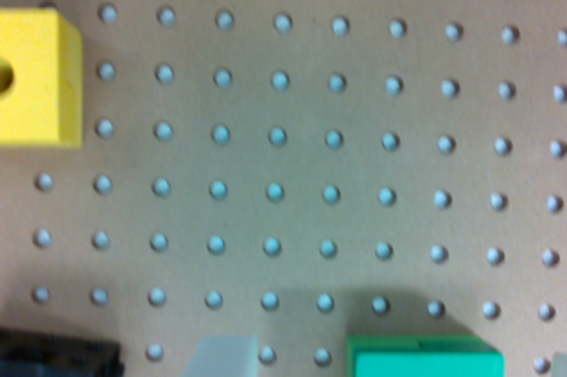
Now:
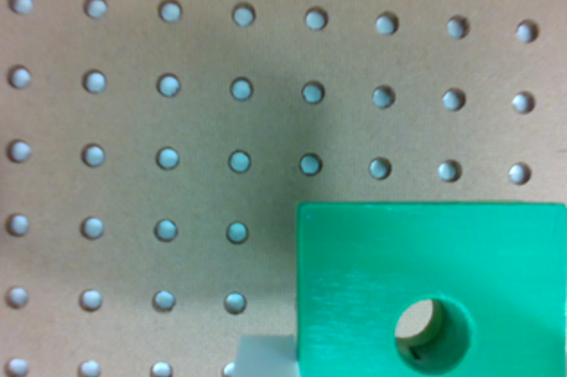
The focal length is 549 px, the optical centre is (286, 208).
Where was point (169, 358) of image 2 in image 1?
out of view
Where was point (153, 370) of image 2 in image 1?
out of view
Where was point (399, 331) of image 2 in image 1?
on the gripper
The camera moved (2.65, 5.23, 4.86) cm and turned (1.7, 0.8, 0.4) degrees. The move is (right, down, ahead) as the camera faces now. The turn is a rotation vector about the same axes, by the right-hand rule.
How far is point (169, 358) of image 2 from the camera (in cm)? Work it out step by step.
In image 1: out of view, so can't triangulate
Estimated depth ≈ 19.4 cm
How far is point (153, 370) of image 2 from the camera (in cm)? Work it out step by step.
In image 1: out of view, so can't triangulate
Estimated depth ≈ 19.5 cm
